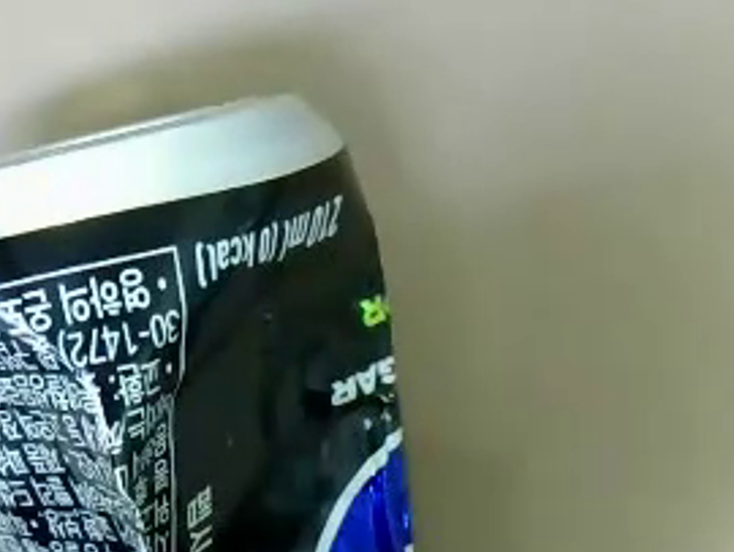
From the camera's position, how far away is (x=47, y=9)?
4.83 inches

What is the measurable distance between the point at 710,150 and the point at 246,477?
77mm

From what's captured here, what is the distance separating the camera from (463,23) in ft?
0.41

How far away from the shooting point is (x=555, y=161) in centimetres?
12.9

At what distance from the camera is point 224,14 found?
12.4 cm

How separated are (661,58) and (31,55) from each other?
0.08 metres

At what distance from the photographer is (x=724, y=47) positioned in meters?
0.13

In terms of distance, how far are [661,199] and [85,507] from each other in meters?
0.09

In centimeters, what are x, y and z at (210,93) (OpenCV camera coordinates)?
(-2.0, -2.4, 12.6)

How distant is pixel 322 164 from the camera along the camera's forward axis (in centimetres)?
10.0

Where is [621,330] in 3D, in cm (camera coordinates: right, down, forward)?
(3.6, 0.7, 13.5)

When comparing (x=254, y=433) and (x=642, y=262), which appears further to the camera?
(x=642, y=262)

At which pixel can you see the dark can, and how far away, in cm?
[142,528], 9.1 cm

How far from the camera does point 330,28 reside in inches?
4.91

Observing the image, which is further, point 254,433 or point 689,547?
point 689,547

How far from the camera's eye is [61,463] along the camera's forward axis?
0.09 meters

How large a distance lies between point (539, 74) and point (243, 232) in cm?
5.3
